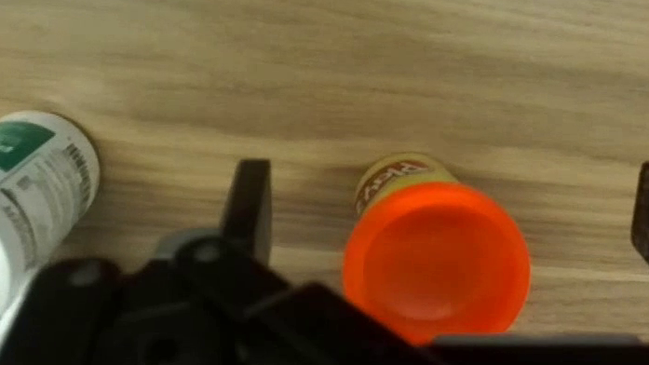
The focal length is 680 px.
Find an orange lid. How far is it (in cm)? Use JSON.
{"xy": [438, 260], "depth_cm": 18.5}
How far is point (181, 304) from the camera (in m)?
0.109
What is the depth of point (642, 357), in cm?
9.3
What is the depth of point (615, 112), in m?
0.233
